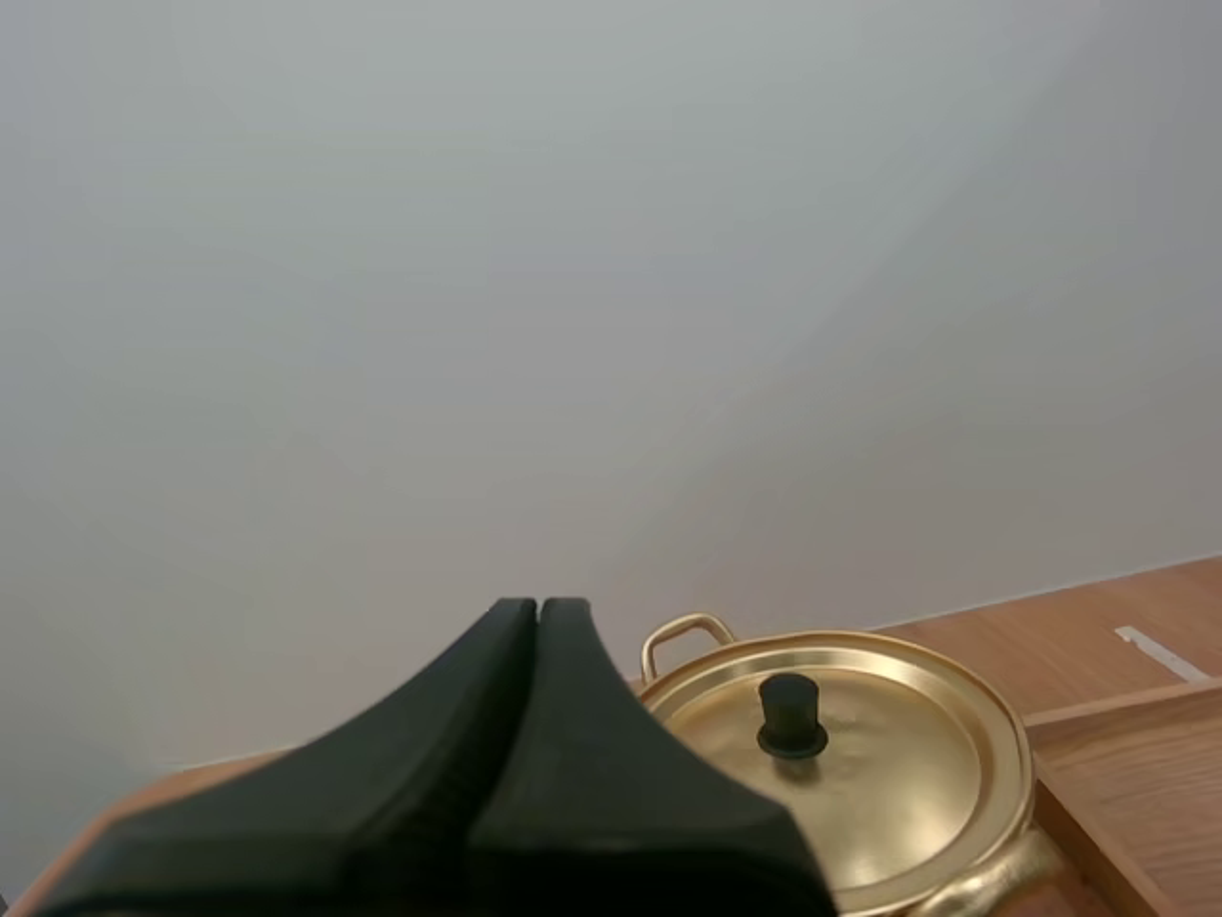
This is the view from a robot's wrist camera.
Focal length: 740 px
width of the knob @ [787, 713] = 2.1 cm.
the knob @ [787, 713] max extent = 3.2 cm.
